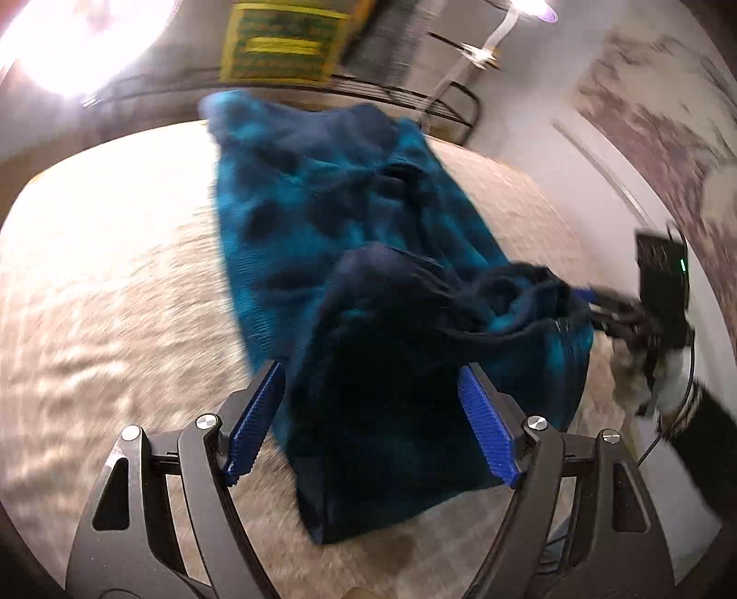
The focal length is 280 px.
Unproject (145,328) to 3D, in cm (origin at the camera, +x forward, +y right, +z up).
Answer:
(16.1, -16.3, -2.5)

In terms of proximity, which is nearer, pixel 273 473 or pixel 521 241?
pixel 273 473

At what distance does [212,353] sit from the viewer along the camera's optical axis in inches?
6.78

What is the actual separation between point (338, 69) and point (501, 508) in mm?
1091

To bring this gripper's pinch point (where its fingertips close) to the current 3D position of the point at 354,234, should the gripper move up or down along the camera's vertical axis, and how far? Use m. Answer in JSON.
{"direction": "up", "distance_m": 0.084}

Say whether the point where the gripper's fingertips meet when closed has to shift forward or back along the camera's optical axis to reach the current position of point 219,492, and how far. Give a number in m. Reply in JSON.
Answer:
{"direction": "back", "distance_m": 0.084}

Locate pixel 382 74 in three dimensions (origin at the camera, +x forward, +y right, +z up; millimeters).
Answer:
(634, 39, 625)

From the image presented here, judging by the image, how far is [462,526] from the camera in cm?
15.8

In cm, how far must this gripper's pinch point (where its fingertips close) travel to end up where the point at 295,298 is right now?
7.5

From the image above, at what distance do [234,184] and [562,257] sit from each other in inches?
21.38

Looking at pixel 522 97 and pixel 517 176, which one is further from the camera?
pixel 522 97

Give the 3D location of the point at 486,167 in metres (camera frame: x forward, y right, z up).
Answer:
(0.559, 0.267, 0.287)

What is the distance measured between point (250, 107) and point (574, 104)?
53.59 inches

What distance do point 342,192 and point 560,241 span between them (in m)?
0.509

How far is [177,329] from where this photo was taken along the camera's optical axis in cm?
17.0

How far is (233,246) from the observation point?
190 mm

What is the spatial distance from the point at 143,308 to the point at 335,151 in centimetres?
26.7

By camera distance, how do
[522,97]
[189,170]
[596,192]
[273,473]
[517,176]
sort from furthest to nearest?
1. [522,97]
2. [596,192]
3. [517,176]
4. [189,170]
5. [273,473]

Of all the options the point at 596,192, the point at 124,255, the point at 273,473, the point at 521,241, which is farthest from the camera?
the point at 596,192

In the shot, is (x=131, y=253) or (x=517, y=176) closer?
(x=131, y=253)

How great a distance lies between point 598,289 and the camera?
27.3cm

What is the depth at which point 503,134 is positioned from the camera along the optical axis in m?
1.232

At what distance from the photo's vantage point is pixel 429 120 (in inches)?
49.67

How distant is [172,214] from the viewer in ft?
0.711

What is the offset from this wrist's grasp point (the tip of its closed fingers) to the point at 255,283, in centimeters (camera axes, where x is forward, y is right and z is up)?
(4.9, -7.4, 4.2)

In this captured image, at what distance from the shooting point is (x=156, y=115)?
0.685 meters

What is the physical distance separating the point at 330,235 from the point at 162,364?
0.523 feet
